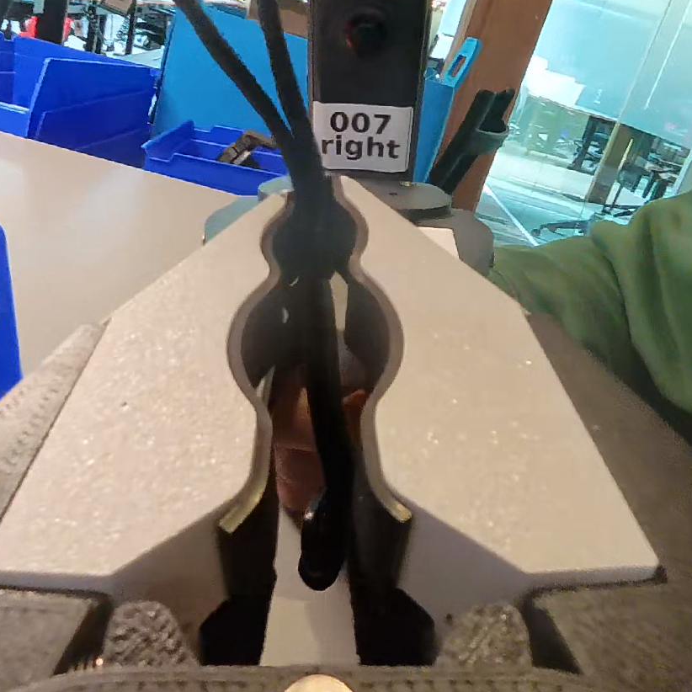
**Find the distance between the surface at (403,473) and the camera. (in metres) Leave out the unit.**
0.076

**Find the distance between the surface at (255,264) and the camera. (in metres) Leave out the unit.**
0.106

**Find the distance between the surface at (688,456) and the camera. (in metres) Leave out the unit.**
0.079

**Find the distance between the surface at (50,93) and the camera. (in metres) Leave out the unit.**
0.612

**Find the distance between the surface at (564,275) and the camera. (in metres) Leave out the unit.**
0.405

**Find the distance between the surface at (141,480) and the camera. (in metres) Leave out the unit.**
0.074

